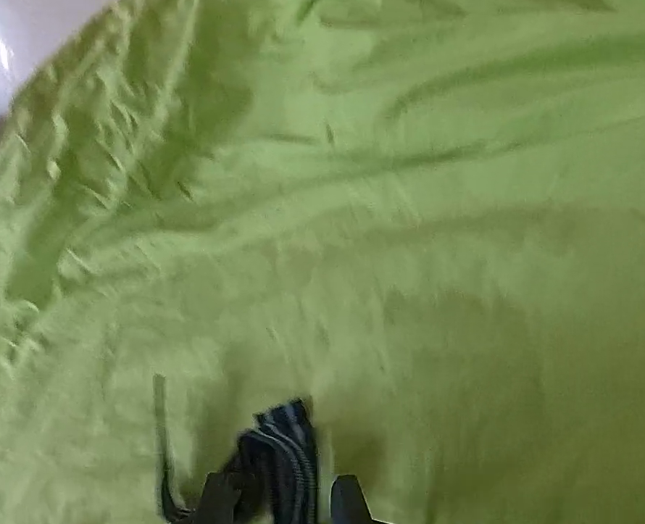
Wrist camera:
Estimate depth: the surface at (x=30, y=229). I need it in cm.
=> About 37.0 cm from the camera.
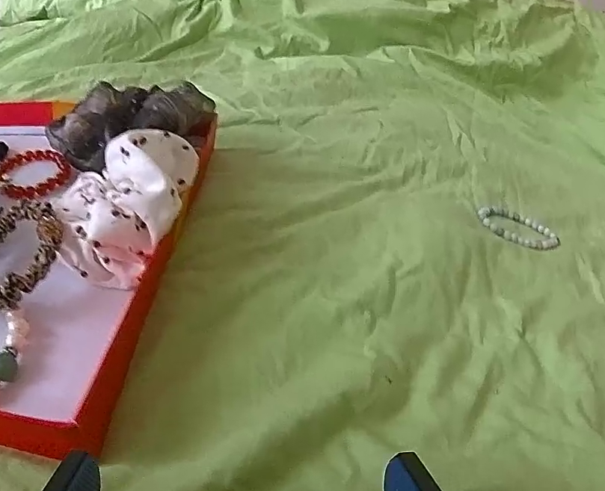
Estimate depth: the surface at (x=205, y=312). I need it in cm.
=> About 20.6 cm from the camera.
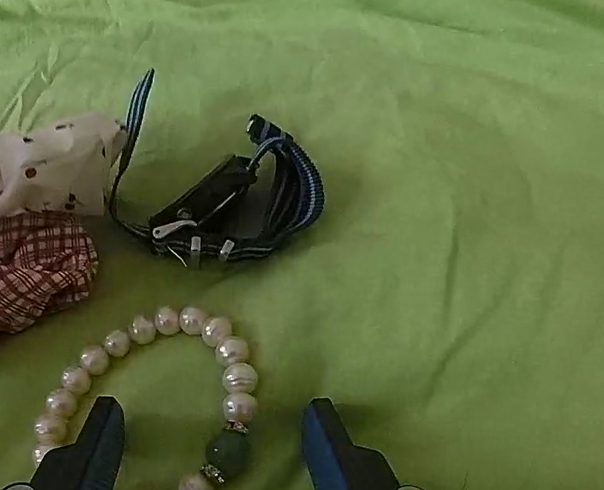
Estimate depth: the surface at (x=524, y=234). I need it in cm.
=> About 14.5 cm from the camera.
